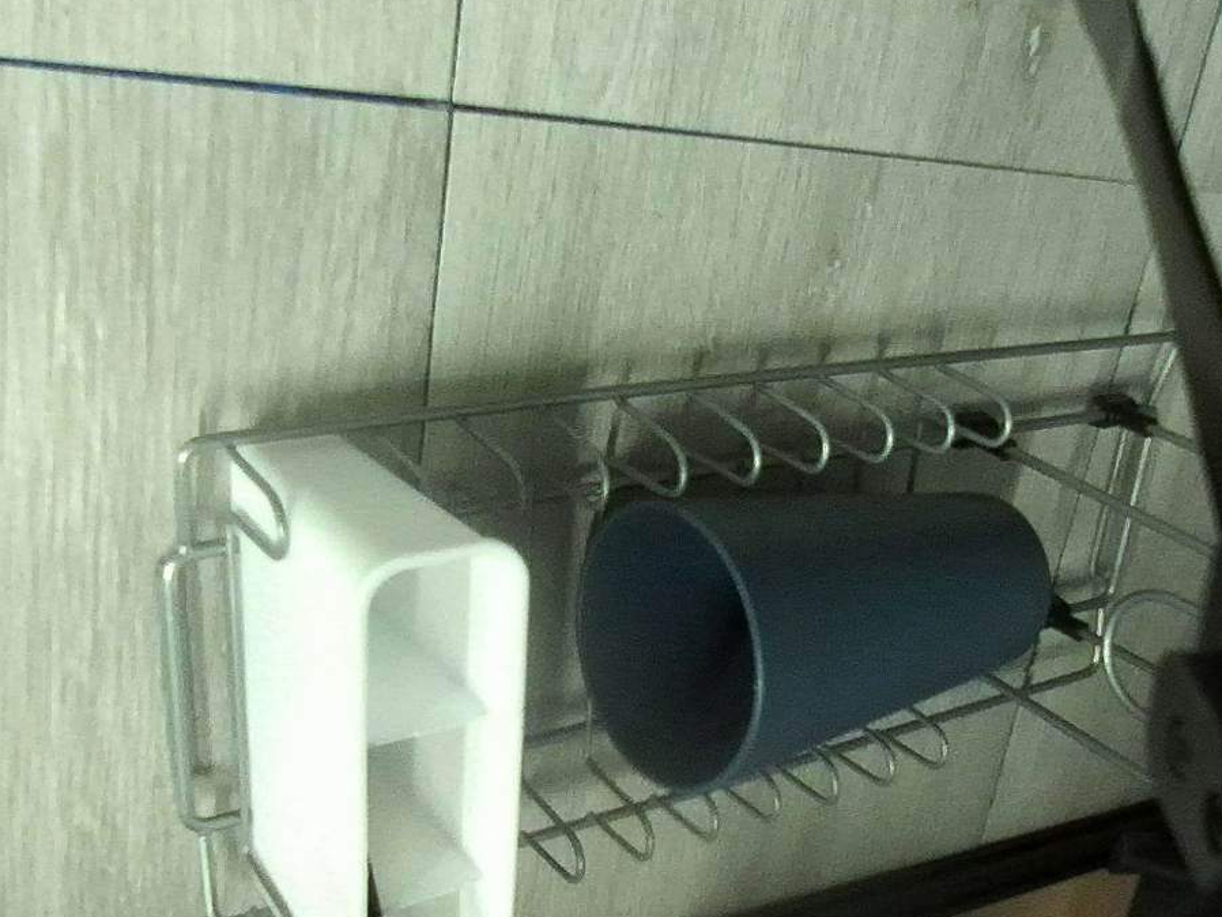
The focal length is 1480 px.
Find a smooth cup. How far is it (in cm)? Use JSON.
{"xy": [780, 610], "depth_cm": 42.0}
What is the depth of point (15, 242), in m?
0.348
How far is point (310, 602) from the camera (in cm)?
34.6
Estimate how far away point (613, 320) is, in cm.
45.2
